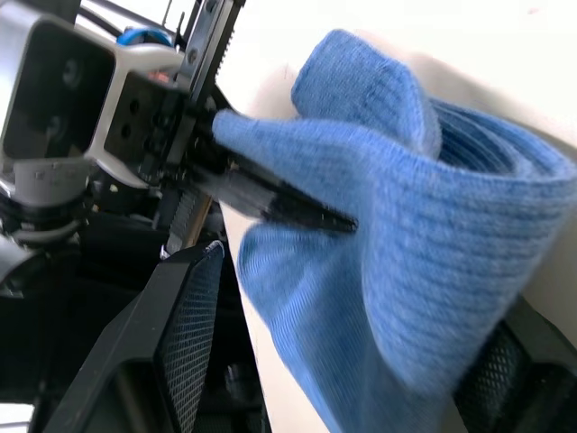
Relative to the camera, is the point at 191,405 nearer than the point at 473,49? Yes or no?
Yes
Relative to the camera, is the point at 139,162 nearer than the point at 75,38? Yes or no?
No
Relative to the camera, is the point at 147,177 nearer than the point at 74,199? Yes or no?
Yes
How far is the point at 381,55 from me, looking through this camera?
~94 millimetres
